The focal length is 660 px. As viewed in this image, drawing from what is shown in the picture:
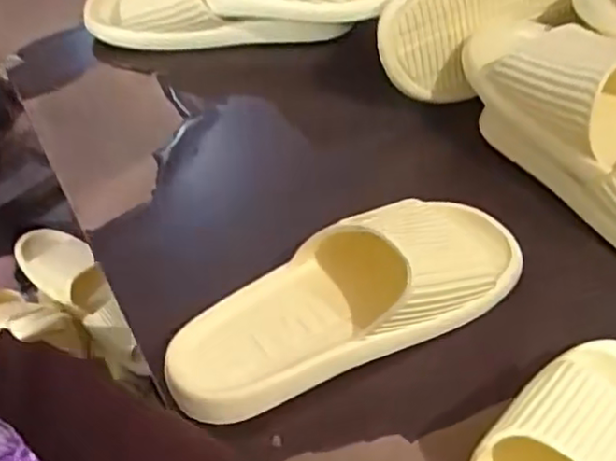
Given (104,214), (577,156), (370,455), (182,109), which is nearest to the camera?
(370,455)

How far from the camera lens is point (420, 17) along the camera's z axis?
546 mm

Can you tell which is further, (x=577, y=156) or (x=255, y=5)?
(x=255, y=5)

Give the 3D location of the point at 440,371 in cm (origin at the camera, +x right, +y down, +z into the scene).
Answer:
(8.7, 9.3, 42.1)

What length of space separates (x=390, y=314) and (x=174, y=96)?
311 millimetres

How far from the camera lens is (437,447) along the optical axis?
1.267ft

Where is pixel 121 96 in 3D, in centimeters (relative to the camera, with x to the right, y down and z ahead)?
(-16.5, -11.4, 60.8)

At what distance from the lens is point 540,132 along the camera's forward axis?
1.624ft

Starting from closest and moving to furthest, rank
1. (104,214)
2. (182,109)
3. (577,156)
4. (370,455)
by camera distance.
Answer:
(370,455)
(577,156)
(104,214)
(182,109)

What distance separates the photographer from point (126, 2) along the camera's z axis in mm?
657

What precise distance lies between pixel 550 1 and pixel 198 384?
0.433 meters

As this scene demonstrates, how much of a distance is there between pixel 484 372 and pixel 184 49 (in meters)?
0.424

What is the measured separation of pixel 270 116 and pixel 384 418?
277mm

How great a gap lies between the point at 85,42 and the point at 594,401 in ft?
1.824

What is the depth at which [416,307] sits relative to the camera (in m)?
0.403

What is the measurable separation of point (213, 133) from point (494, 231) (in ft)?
0.798

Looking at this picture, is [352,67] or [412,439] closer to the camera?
[412,439]

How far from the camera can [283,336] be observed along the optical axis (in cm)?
41.7

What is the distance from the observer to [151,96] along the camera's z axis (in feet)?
1.996

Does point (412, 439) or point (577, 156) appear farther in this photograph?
point (577, 156)

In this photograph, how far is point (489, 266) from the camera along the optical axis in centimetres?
43.1

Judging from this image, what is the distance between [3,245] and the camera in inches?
55.60

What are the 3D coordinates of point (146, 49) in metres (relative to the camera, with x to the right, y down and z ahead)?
(-0.154, -0.167, 0.662)
